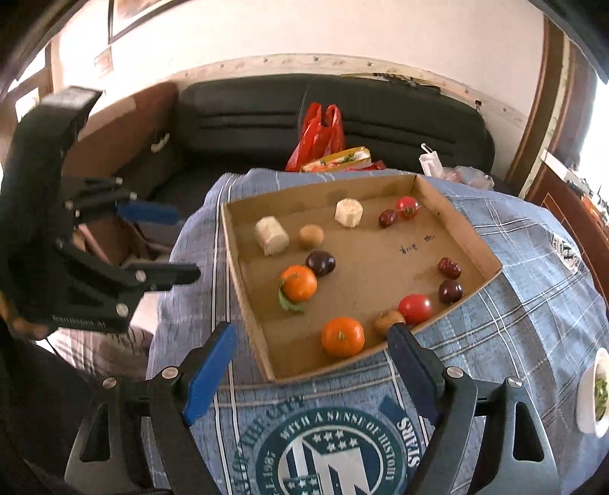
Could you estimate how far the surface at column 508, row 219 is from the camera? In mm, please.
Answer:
The camera is 329 millimetres from the surface at column 508, row 219.
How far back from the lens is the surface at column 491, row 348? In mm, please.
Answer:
Looks like 194 millimetres.
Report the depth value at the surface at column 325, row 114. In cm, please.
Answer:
89.4 centimetres from the camera.
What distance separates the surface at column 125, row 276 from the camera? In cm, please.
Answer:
Depth: 10.2 centimetres.
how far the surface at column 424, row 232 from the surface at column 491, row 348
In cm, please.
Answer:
It's about 18.0 centimetres.
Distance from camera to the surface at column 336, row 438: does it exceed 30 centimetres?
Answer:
No
